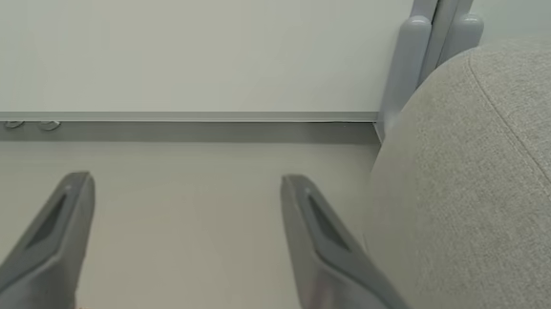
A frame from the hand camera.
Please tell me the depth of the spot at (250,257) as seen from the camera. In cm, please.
63.9 cm

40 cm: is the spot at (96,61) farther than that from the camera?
yes

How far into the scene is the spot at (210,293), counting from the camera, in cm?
59.1 cm

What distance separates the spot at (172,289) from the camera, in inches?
23.2 in

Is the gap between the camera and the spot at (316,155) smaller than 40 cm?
no

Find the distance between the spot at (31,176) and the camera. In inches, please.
28.1 in

